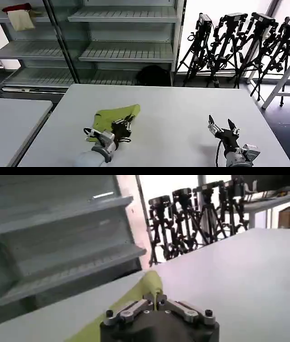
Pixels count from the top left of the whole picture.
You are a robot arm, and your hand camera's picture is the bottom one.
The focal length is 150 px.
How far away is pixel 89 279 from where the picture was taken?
4.108 ft

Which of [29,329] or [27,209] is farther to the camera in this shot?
[27,209]

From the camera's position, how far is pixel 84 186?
117.2cm

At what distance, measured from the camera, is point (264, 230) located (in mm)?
672

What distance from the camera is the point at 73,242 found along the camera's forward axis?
1.189 metres

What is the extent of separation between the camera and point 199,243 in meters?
1.592

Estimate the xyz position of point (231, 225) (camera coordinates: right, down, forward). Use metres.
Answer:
(0.812, -0.303, 1.377)

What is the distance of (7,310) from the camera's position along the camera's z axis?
972 mm

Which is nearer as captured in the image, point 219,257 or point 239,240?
point 219,257

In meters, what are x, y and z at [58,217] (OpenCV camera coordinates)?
(-0.478, -0.228, 0.831)

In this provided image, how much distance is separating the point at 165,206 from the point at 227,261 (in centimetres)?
79.3

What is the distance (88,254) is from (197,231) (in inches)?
42.41

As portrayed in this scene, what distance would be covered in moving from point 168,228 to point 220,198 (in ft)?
1.956

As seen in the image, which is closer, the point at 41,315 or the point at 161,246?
the point at 41,315

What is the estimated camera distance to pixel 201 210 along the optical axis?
1.503m

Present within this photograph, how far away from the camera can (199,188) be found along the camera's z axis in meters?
1.421

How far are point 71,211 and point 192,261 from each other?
0.726 m
